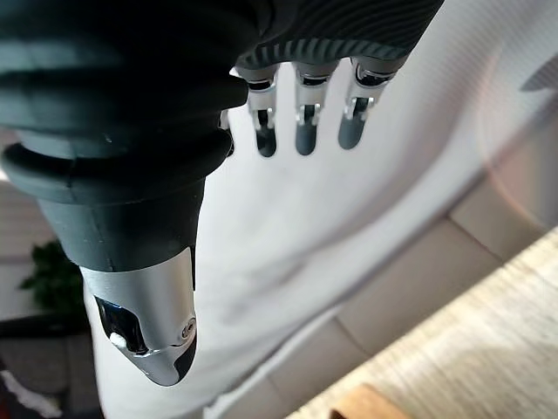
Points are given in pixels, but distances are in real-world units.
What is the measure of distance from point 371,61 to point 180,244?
9.5 cm

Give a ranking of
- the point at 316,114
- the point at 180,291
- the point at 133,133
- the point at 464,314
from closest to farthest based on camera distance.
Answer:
the point at 133,133 → the point at 180,291 → the point at 316,114 → the point at 464,314

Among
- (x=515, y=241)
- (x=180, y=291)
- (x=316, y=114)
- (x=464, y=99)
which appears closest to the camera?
(x=180, y=291)

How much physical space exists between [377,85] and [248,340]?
363 mm

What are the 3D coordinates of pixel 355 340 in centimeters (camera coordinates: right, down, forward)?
(13.1, 17.5, 40.9)

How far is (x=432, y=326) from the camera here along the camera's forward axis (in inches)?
20.72

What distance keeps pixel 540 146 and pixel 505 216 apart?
0.07 metres

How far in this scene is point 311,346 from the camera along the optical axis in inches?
17.82

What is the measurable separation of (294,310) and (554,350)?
0.41 m

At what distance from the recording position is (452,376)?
1.663 feet

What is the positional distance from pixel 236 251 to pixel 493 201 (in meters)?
0.28

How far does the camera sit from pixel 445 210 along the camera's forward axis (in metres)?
0.30

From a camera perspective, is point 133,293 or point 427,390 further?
point 427,390

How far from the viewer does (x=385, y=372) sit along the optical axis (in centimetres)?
59.5

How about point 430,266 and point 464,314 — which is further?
point 464,314

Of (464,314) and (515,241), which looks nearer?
(515,241)

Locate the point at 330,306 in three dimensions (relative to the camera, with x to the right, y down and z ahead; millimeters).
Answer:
(90, 119, 388)

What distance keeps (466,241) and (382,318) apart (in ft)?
0.48

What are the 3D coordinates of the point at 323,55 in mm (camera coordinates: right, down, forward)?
(19, -57, 94)

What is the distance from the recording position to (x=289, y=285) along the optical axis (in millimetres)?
344

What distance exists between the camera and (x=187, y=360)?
8.0 cm

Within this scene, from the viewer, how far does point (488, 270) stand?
310 mm

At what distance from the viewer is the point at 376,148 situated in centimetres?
23.2
